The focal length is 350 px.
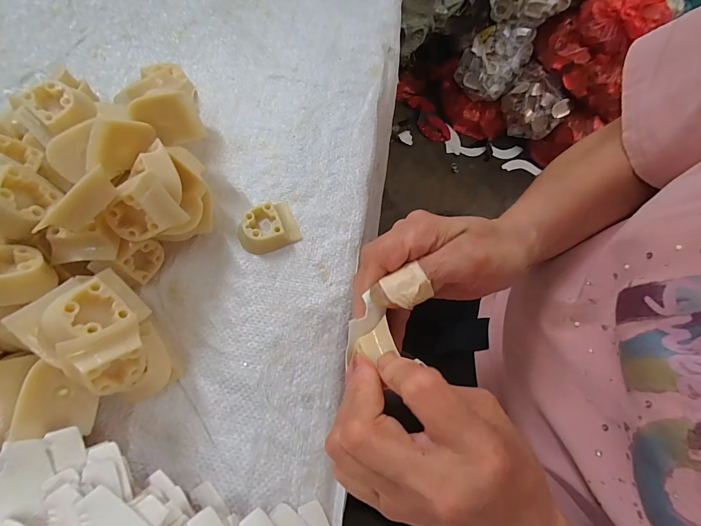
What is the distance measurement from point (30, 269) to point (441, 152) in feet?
3.801

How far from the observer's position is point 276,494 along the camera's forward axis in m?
0.224

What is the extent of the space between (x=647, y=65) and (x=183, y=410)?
39.7 cm

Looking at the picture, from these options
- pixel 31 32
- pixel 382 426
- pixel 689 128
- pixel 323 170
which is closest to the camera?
pixel 382 426

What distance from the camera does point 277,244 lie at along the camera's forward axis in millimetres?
282

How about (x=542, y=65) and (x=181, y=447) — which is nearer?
(x=181, y=447)

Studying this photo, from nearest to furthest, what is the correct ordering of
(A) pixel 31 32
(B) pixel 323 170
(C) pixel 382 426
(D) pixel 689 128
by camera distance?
(C) pixel 382 426 → (D) pixel 689 128 → (B) pixel 323 170 → (A) pixel 31 32

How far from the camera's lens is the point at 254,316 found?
0.263 metres

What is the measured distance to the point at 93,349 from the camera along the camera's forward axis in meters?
0.186

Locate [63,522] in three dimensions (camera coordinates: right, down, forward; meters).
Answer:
(-0.143, 0.130, 0.173)

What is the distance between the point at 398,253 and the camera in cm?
18.8

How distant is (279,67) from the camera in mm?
343

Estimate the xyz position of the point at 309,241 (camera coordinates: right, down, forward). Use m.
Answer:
(-0.034, -0.018, 0.285)

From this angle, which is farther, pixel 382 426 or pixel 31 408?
pixel 31 408

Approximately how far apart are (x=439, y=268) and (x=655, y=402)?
12.7cm

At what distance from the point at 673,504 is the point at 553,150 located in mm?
1193

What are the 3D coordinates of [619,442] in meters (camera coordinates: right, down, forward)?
(0.153, 0.102, 0.197)

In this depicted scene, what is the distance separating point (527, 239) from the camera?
211 mm

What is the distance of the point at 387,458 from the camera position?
5.52 inches

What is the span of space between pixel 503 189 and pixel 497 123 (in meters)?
0.224

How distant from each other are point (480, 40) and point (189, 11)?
951mm

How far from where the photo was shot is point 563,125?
1.069m

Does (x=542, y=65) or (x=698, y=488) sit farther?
(x=542, y=65)
